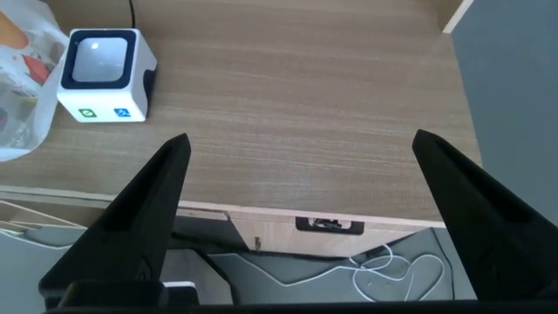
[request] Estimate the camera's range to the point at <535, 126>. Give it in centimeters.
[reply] 131.7 cm.
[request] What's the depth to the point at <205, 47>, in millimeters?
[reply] 468 mm.
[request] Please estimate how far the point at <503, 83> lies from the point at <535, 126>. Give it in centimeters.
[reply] 25.9 cm.
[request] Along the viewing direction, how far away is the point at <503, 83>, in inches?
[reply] 56.1 in.
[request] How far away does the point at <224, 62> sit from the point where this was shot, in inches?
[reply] 18.0 in.
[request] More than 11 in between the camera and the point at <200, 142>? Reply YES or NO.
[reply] YES.
